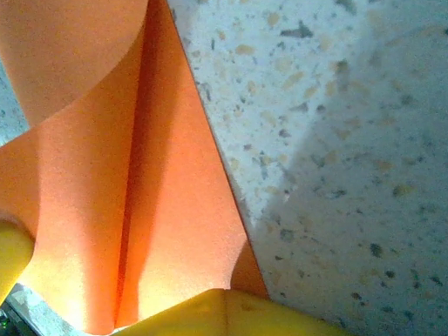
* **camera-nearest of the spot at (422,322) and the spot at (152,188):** spot at (422,322)
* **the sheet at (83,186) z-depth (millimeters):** 84
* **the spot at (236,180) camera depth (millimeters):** 74
